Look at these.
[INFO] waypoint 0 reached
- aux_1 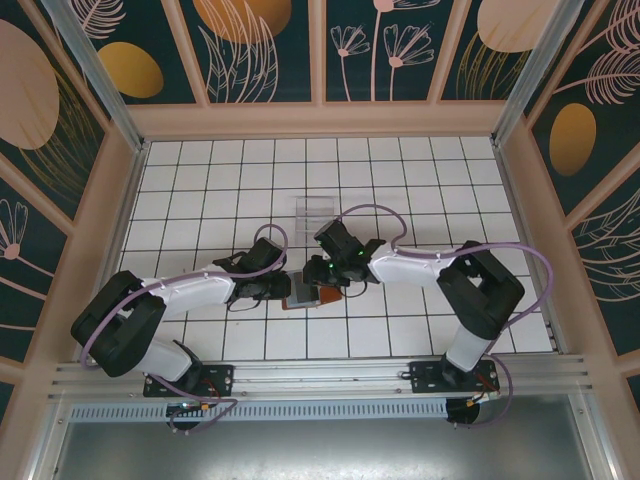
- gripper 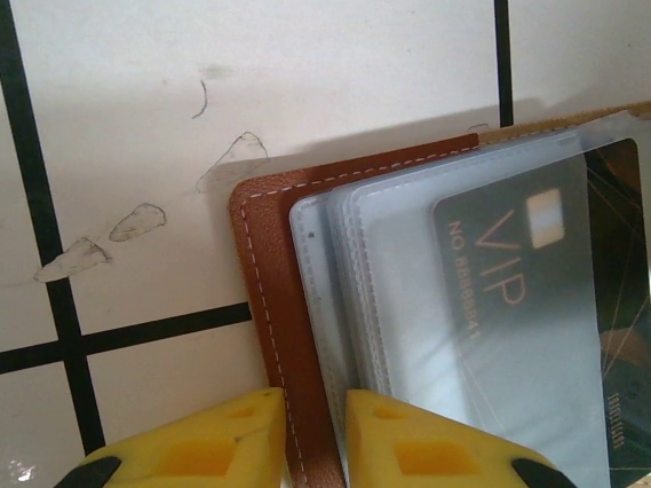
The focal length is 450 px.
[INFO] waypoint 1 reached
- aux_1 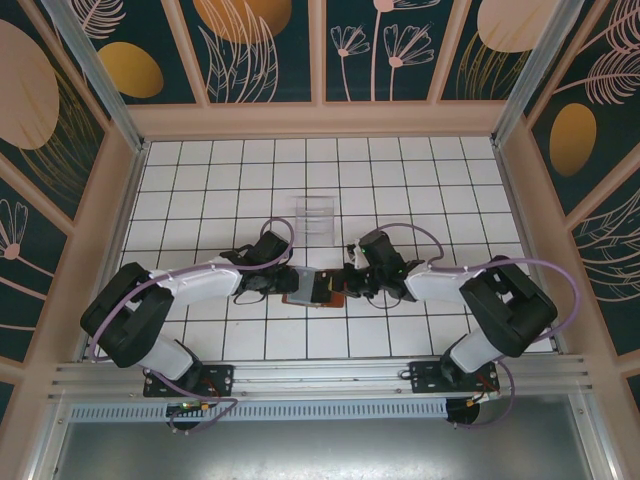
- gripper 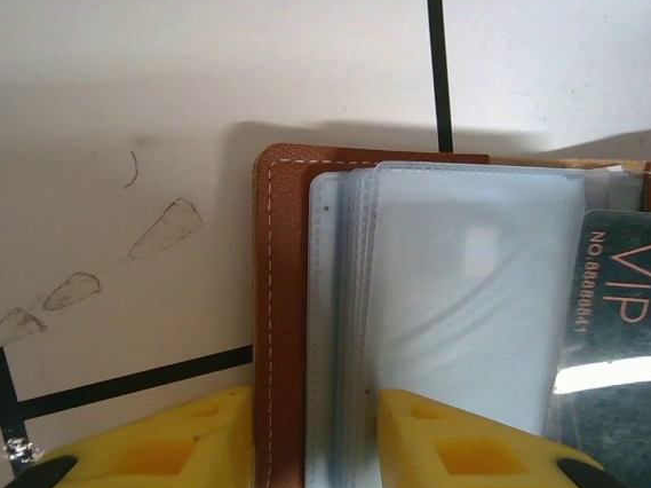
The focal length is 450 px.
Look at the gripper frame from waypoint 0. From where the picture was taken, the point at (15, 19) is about 0.072 m away.
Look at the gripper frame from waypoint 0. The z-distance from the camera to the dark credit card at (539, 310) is 0.099 m.
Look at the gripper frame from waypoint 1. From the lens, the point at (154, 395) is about 0.092 m away.
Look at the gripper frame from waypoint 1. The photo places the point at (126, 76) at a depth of 0.082 m.
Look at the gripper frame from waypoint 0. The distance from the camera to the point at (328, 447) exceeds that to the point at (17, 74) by 0.021 m.
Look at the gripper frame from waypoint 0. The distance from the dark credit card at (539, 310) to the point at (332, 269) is 0.047 m.
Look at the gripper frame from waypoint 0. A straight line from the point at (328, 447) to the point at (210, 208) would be 0.054 m long.
